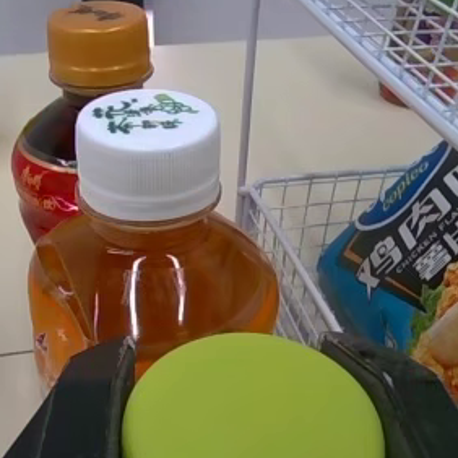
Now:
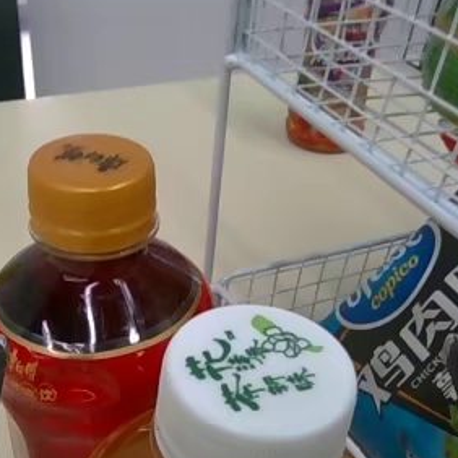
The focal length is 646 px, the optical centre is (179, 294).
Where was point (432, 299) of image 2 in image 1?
[430, 196]
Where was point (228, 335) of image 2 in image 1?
[132, 100]
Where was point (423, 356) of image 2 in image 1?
[411, 245]
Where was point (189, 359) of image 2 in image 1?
[96, 109]
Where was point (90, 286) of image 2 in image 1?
hidden
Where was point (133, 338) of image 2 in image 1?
hidden
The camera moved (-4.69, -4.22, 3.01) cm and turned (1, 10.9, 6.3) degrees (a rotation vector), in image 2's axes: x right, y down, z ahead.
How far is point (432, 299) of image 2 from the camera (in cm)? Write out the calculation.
In image 1: (430, 196)
Lens distortion: small
With the camera's turn undone = (430, 196) rotated by (-1, -10.9, -6.3) degrees = (286, 193)
Parallax in x = 286 − 432 = -146 px
Pixels from centre = 286 − 179 = 107 px
Depth = (focal length × move right − pixels from centre × move ahead) ÷ parallax = (646 × (-4.69) − 107 × 3.01) ÷ (-146) = (-3029.74 − 322.07) ÷ (-146) = -3351.81 ÷ (-146) = 23.0 cm
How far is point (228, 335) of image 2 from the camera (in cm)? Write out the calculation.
In image 1: (132, 100)
Lens distortion: small
With the camera's turn undone = (132, 100) rotated by (-1, -10.9, -6.3) degrees = (-15, 119)
Parallax in x = -15 − 228 = -243 px
Pixels from centre = -15 − 179 = -194 px
Depth = (focal length × move right − pixels from centre × move ahead) ÷ parallax = (646 × (-4.69) − (-194) × 3.01) ÷ (-243) = (-3029.74 − (-583.94)) ÷ (-243) = -2445.8 ÷ (-243) = 10.1 cm
